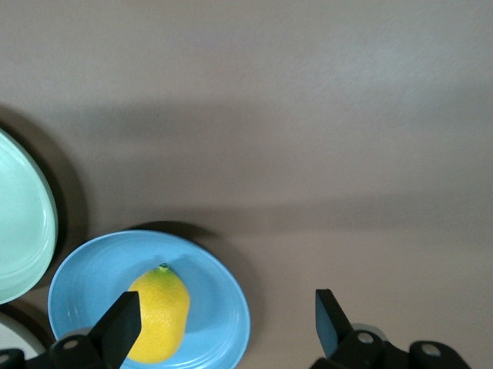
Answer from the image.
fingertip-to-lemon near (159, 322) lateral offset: Left 63mm.
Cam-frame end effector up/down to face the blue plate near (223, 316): Down.
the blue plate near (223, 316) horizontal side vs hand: Left.
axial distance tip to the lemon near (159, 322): 76mm.
